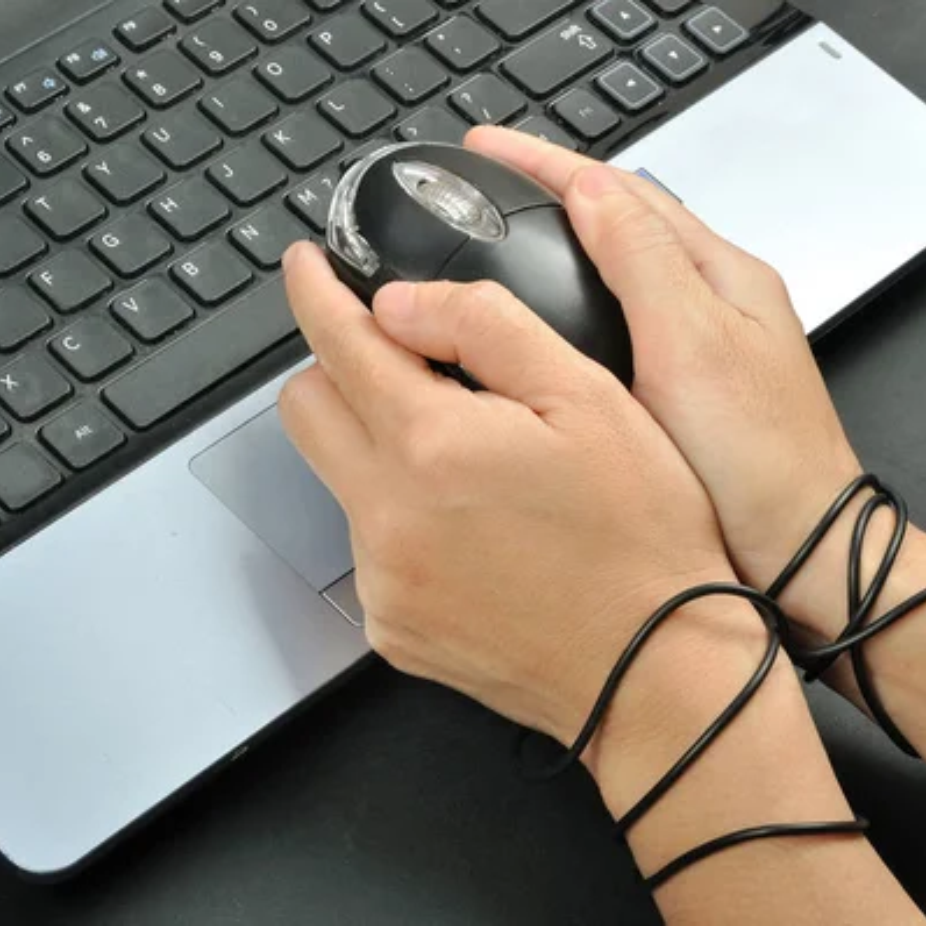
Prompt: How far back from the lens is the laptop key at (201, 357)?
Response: 75.7 centimeters

